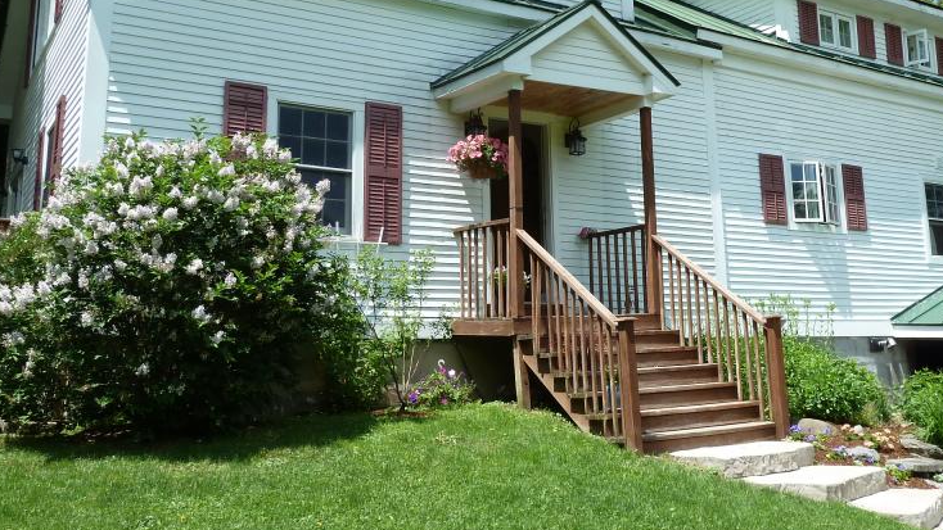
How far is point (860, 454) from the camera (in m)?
7.885
